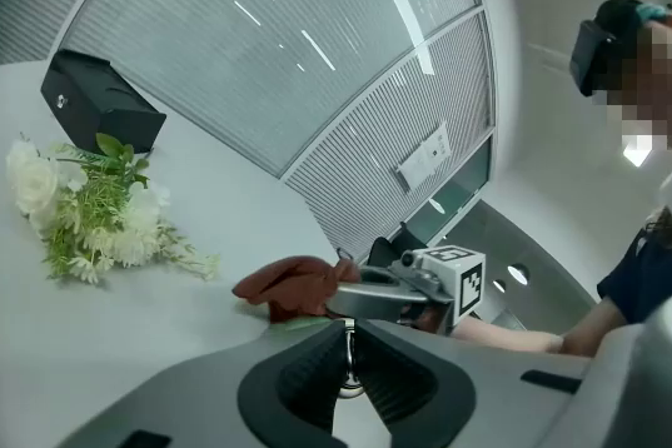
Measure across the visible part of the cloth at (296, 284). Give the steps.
Actual size: about 5.3 cm
Edges: (292, 256), (301, 314)
Apparent size = sqrt((301 - 292)^2 + (314 - 256)^2) = 59 px
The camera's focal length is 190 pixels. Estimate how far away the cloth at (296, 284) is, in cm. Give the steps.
Distance = focal length * actual size / apparent size = 190 * 5.3 / 59 = 17.1 cm
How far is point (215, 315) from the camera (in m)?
0.18
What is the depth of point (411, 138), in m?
1.07
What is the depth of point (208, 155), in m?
0.44
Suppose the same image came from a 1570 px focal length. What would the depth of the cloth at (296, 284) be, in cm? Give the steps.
Distance = focal length * actual size / apparent size = 1570 * 5.3 / 59 = 141.0 cm
